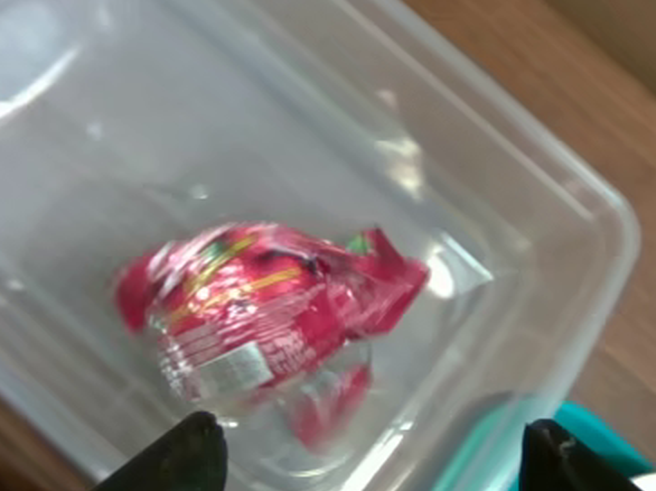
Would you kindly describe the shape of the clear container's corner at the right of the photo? Rounded
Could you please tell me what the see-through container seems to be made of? Clear plastic
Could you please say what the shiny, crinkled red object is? It appears to be a crumpled snack or candy wrapper.
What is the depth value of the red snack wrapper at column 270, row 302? 25.3cm
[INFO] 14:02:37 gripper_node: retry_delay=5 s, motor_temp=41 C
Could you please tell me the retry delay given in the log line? 5 s
